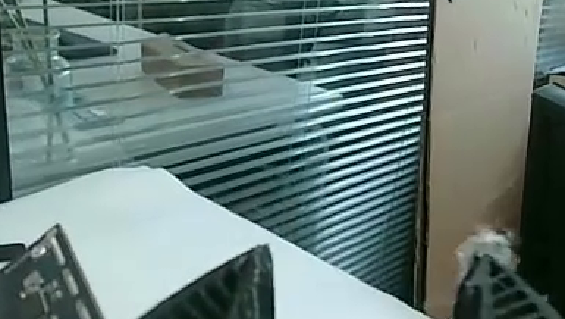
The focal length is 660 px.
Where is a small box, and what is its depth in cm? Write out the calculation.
Pixel: (187, 71)
Endpoints: (170, 92), (191, 46)
Apparent size = √((191 - 170)² + (92 - 46)²) = 51 px
Physical size ≈ 6.3 cm
Depth = focal length × physical size / apparent size = 660 × 6.3 / 51 = 81.5 cm
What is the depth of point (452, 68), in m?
1.09
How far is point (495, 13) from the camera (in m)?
1.16
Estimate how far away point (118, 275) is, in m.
0.58
